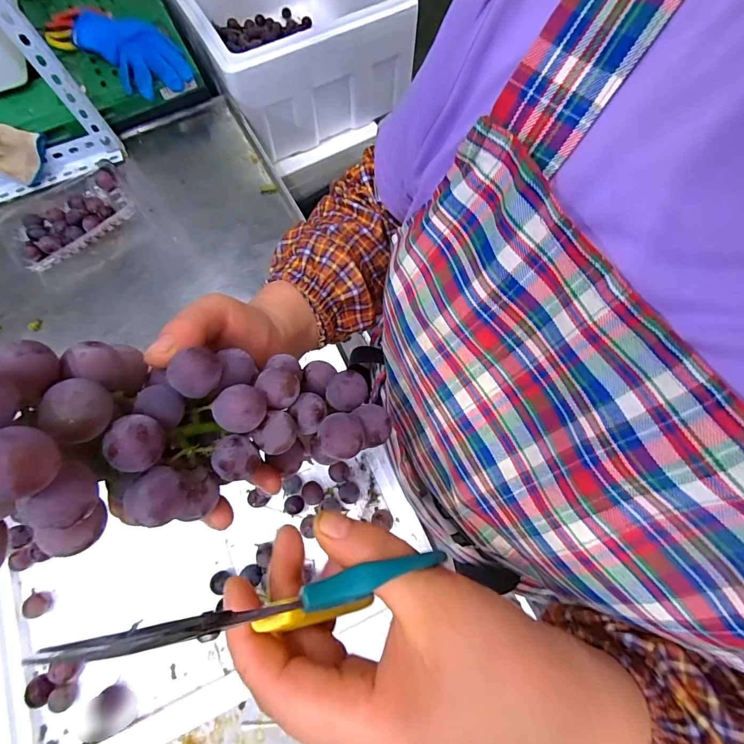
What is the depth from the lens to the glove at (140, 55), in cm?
63.3
